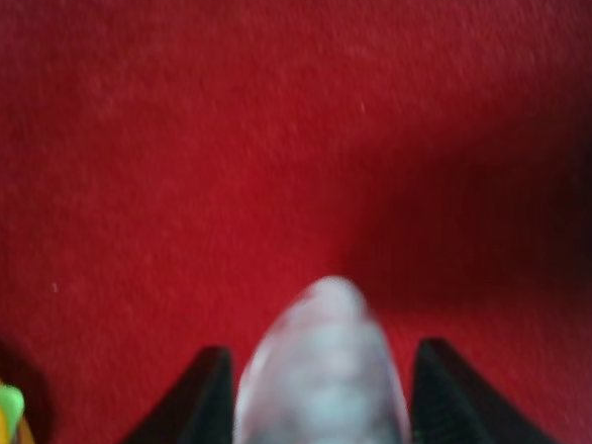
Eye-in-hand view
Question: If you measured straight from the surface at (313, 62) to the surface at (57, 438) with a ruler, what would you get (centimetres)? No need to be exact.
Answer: 15 centimetres

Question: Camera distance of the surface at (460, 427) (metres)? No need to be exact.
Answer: 0.09 metres

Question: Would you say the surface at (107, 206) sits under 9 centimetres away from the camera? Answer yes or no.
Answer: no

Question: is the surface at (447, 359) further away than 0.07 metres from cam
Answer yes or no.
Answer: yes

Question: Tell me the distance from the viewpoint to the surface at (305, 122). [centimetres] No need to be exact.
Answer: 19 centimetres

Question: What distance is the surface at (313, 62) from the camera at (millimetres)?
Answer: 188 millimetres

